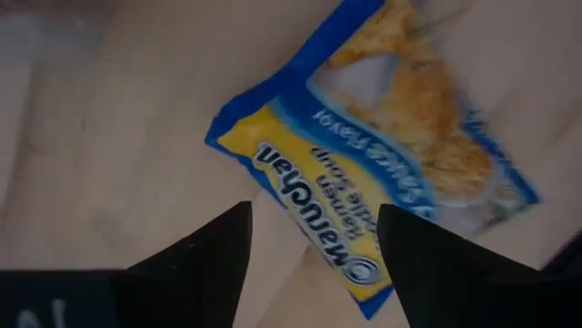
| up/down move to align with the blue-and-yellow noodle packet (tool frame) | 2.5 centimeters up. |
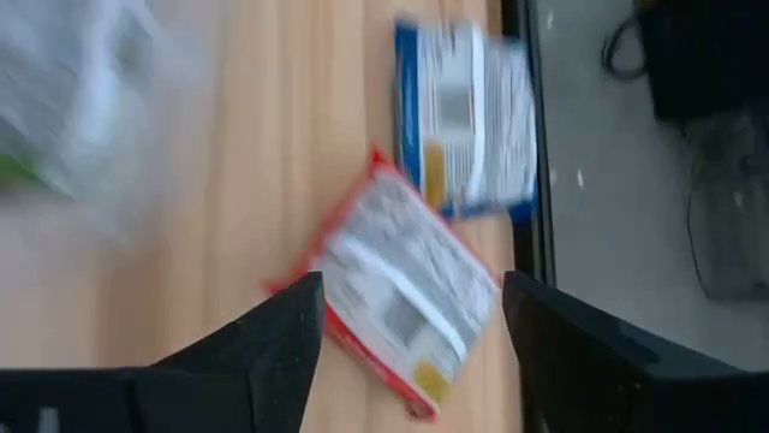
| up/down move to align with the red-and-white Maruchan packet (tool frame) | 6.0 centimeters down. |
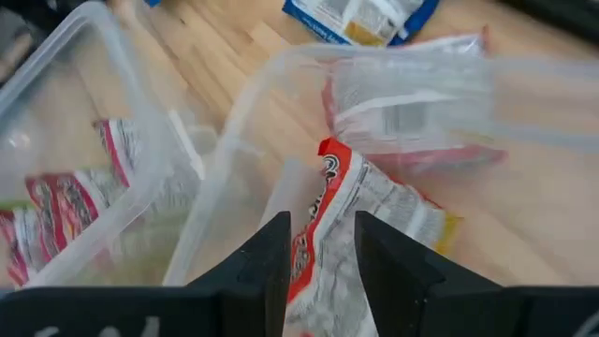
| up/down move to align with the red-and-white Maruchan packet at pixel x=321, y=254 (tool frame) | 4.9 centimeters down. |
